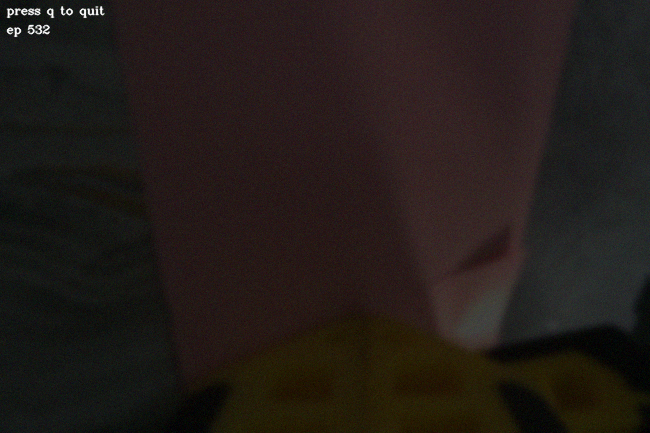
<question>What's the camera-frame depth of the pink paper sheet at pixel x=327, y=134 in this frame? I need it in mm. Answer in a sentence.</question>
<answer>The depth is 70 mm.</answer>
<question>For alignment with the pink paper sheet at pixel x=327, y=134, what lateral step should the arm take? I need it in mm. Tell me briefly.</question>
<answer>6 mm left, roughly.</answer>
